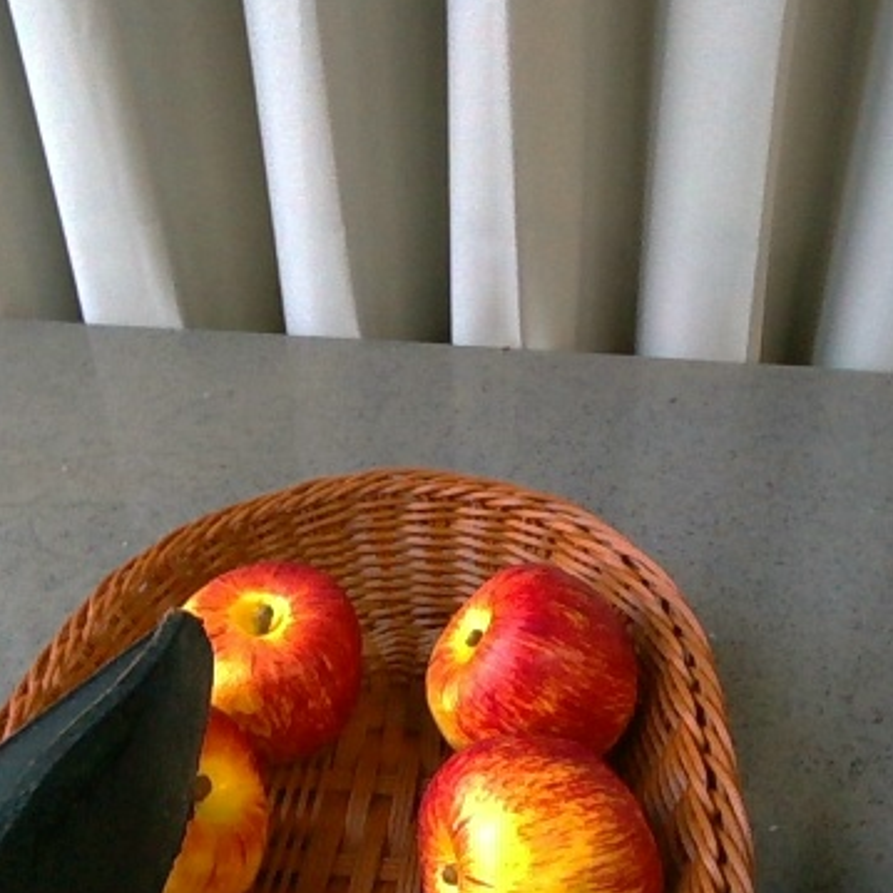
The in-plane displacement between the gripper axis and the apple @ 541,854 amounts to 0 cm left and 16 cm down.
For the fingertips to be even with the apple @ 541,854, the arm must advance 10 cm.
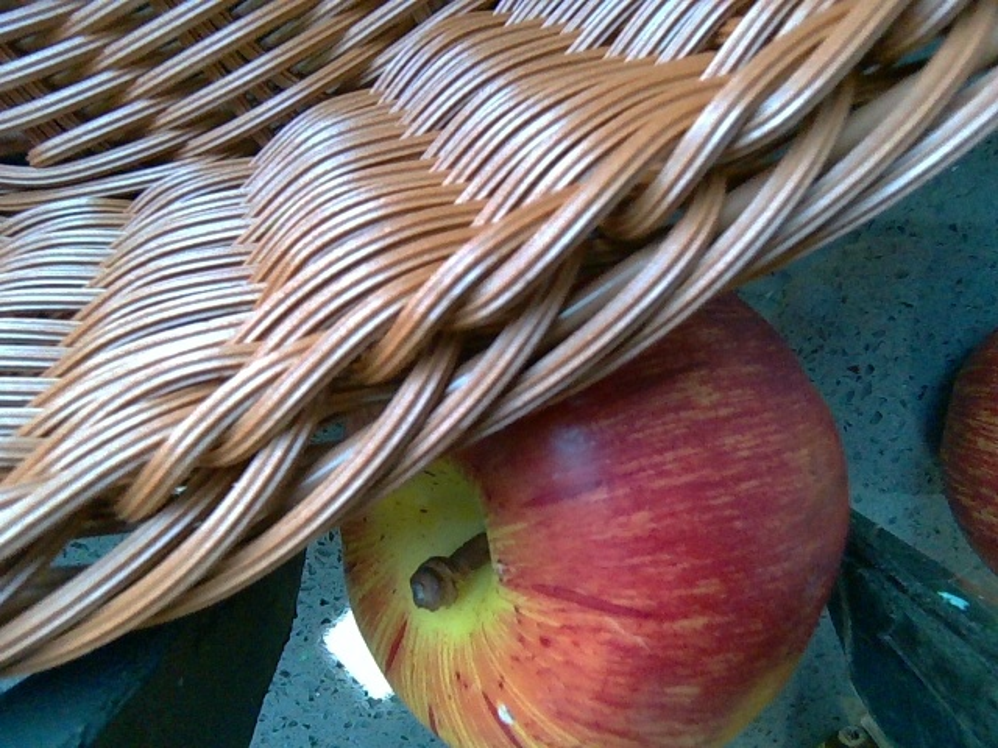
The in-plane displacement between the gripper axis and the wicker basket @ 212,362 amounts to 3 cm left and 4 cm up.
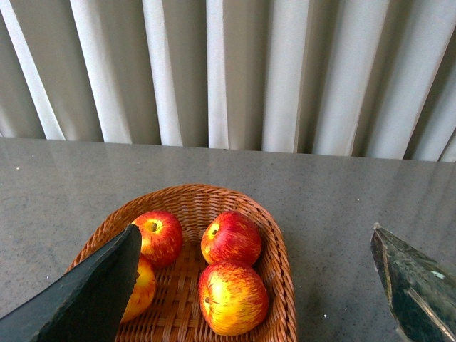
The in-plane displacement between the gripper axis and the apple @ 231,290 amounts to 0 cm left and 16 cm down.
